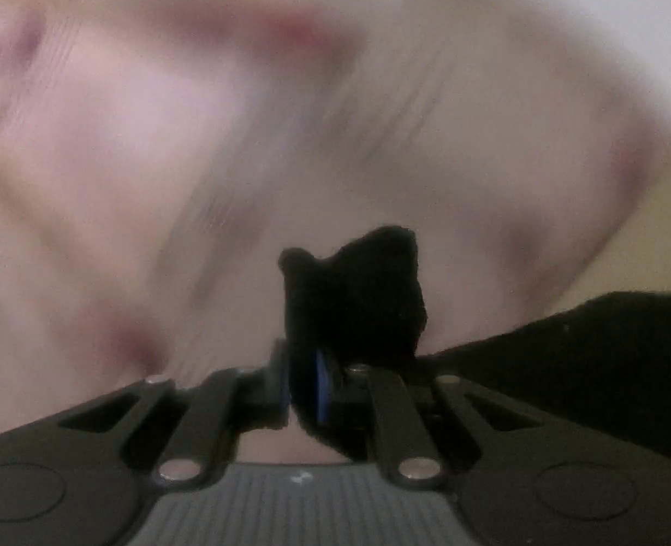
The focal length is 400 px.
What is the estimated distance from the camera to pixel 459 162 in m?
0.346

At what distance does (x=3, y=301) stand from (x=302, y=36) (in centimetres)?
71.5

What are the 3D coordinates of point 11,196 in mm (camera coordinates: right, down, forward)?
(-454, -102, 430)

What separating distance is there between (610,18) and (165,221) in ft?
1.838

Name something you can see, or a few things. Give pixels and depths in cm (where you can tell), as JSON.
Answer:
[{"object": "cloth", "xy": [633, 359]}, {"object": "curtain", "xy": [140, 107], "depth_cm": 39.6}, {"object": "black garment", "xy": [354, 282]}]

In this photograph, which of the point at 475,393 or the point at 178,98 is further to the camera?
the point at 178,98

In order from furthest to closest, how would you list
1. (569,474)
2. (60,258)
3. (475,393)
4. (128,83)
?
(60,258), (128,83), (475,393), (569,474)

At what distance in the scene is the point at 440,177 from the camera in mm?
352

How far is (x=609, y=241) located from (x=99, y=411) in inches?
17.58

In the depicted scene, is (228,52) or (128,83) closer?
(228,52)

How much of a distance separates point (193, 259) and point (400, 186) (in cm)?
25.3

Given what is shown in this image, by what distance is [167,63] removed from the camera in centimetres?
36.6

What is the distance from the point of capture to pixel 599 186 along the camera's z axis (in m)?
0.353

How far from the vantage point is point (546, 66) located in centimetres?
32.0

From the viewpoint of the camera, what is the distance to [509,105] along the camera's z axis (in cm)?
33.5

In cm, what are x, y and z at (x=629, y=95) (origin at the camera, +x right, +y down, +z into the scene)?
(31.8, -17.8, 31.6)

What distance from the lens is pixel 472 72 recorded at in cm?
32.9

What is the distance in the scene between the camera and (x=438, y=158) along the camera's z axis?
0.347m
